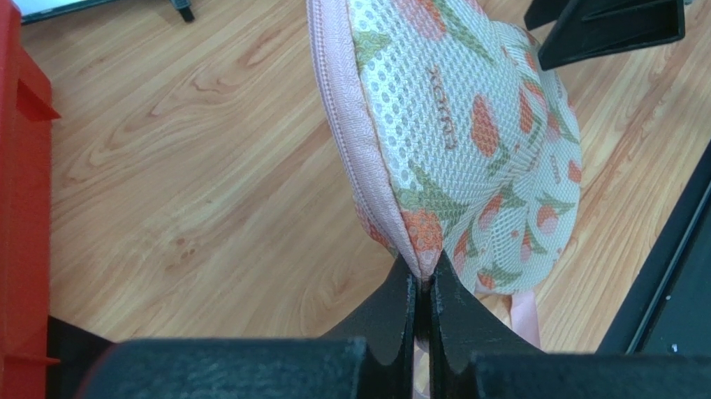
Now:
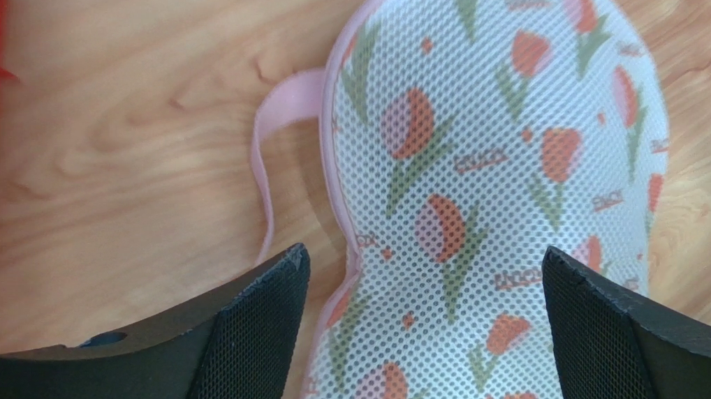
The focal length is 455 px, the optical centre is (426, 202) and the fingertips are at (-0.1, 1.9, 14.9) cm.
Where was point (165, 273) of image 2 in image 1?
[162, 205]
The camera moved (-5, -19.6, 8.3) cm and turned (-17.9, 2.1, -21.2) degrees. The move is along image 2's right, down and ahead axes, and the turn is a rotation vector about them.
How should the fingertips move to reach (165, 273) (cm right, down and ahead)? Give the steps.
Same point in image 1: (162, 205)
Lens distortion: small
With the camera's turn undone = (162, 205) rotated by (17.9, -2.1, 21.2) degrees = (162, -53)
Disparity in y = -53 - 273 = -326 px
Pixels from centre = -53 - 202 = -255 px
Depth = (focal length · move down - pixels from centre · move ahead) / disparity = (455 · (-19.6) - (-255) · 8.3) / (-326) = (-8918 - (-2116.5)) / (-326) = -6801.5 / (-326) = 20.9 cm
Right of the camera = (x - centre x) · depth / focal length = (165 - 426) · 20.9 / 455 = -12.0 cm
Down from the camera = (y - centre y) · depth / focal length = (273 - 202) · 20.9 / 455 = 3.3 cm
Offset = (right, down, depth) - fingertips = (-12.0, 3.3, 20.9) - (-0.1, 1.9, 14.9) = (-11.9, 1.4, 6.0) cm
Is that point where the fingertips would close? no
